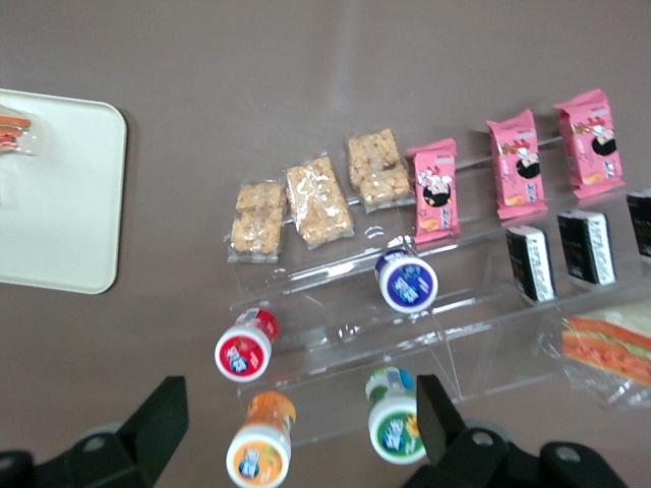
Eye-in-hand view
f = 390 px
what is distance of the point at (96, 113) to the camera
Approx. 53.6cm

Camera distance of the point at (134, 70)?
Approx. 53.0cm

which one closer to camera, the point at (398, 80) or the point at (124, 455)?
The point at (124, 455)

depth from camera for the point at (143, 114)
Approx. 53.6cm

